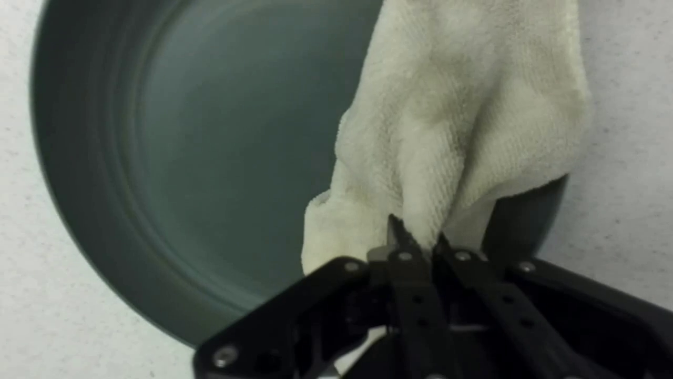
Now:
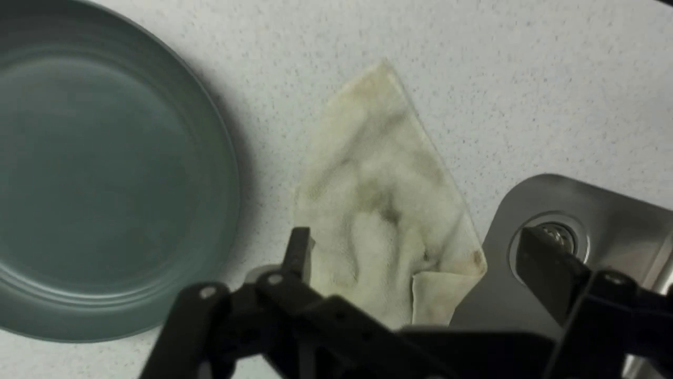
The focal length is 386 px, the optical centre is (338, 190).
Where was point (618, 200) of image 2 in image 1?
out of view
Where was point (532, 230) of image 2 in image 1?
on the gripper
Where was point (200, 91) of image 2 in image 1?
out of view
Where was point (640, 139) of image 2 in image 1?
out of view
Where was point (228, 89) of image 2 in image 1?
out of view
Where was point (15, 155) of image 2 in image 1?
[167, 132]
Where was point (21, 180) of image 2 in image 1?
[183, 165]
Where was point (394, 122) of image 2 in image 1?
out of view
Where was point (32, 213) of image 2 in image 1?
[206, 206]
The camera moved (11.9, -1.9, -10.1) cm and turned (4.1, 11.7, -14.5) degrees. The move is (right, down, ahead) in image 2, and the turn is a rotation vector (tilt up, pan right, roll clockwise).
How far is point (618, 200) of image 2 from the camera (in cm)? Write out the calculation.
Same point in image 1: out of view, so can't triangulate
Depth by eye: about 35.5 cm
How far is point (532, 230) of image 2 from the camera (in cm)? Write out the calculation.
Same point in image 1: it moves with the camera, so can't triangulate
Depth by eye: about 15.0 cm
